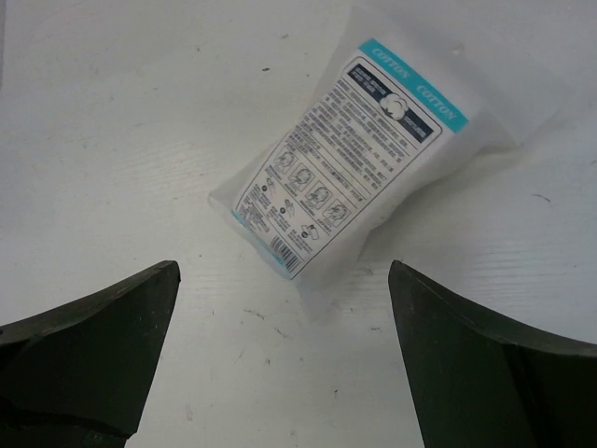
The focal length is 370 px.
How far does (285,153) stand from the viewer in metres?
0.181

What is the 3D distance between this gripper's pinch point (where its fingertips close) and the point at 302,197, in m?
0.047

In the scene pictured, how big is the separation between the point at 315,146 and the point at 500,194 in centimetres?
10.1

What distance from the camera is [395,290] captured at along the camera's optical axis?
0.460 feet

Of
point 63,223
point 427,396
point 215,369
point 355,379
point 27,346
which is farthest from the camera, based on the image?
point 63,223

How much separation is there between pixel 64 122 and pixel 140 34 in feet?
0.331

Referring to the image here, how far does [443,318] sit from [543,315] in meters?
0.137

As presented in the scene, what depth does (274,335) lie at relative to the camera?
0.837 ft

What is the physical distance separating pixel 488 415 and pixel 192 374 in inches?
10.28

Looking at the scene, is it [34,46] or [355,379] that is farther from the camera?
[34,46]

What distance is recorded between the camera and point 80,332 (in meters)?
0.082

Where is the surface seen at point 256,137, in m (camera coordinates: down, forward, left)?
(-0.059, 0.233, 0.027)

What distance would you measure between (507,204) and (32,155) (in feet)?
1.191

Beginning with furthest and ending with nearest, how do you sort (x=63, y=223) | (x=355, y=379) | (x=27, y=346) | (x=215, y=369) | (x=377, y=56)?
(x=63, y=223) > (x=215, y=369) > (x=355, y=379) > (x=377, y=56) > (x=27, y=346)

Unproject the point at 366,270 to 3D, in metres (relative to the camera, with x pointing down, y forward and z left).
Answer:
(0.025, 0.223, -0.041)

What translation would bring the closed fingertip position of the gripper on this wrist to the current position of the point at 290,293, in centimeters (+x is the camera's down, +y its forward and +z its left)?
(2.6, 9.5, -0.1)

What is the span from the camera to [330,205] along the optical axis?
17.7 cm

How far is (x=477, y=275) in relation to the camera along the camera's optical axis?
0.660 ft

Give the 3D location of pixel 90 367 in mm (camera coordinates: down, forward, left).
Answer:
(33, 86, 49)

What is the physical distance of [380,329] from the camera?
0.744 ft

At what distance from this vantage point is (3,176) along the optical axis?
32.9 centimetres

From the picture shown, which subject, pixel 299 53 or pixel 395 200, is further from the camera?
pixel 299 53

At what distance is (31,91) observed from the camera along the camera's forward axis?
0.974ft

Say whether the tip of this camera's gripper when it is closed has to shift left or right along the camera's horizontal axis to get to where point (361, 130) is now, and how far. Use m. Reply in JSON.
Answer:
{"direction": "right", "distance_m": 0.035}

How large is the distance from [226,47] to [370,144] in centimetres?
12.6

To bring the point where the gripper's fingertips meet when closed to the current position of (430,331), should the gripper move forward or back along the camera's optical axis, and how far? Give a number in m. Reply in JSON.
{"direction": "back", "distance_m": 0.046}
